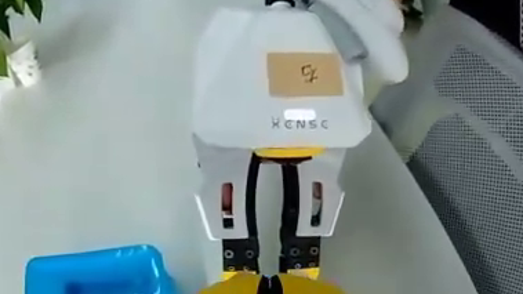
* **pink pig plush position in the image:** not in view
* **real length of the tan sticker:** 25 mm
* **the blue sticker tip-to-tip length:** can't see any blue sticker
